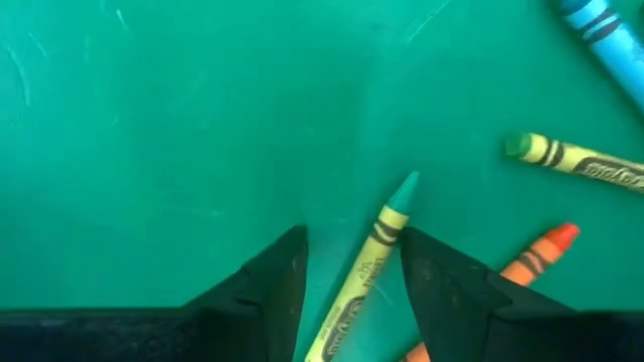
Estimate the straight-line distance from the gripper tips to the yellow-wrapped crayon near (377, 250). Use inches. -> ~0.3 inches
